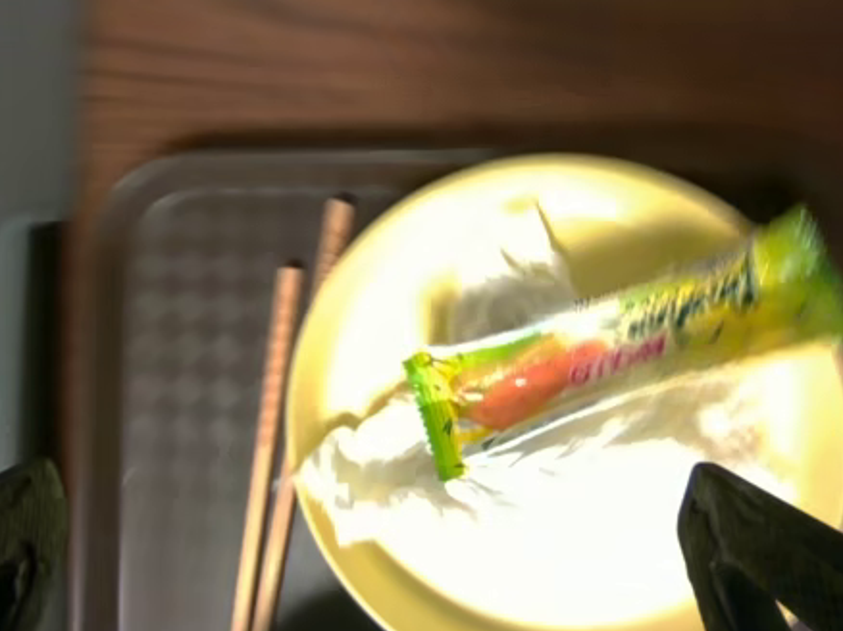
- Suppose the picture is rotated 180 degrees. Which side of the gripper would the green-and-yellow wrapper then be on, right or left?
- left
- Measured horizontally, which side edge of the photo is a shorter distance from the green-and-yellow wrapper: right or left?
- right
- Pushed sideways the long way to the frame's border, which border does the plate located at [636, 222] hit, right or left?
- left
